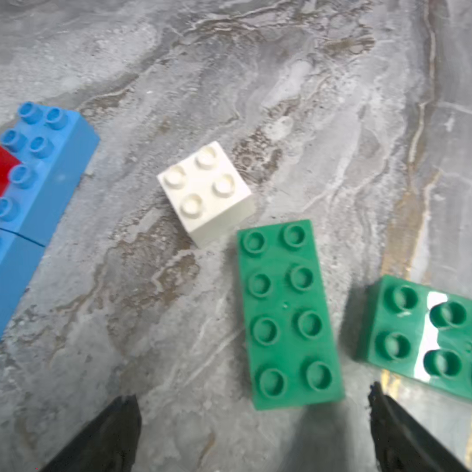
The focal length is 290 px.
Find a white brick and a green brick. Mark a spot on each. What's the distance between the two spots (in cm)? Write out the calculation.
White brick: pixel (205, 193), depth ≈ 12.6 cm
Green brick: pixel (288, 313), depth ≈ 10.7 cm
Difference across the image ≈ 5.5 cm
Depth difference = 12.6 - 10.7 = 1.9 cm
Straight-line distance = √(difference across the image² + depth difference²) = √(5.5² + 1.9²) = 5.8 cm
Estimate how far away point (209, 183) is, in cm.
12.7
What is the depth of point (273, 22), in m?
0.179
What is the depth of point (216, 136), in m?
0.156
